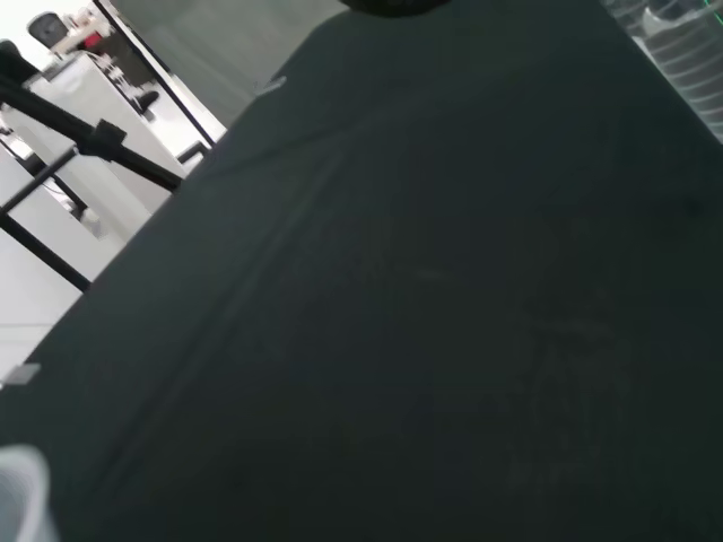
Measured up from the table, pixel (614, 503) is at 0 mm.
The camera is 185 mm above the table.
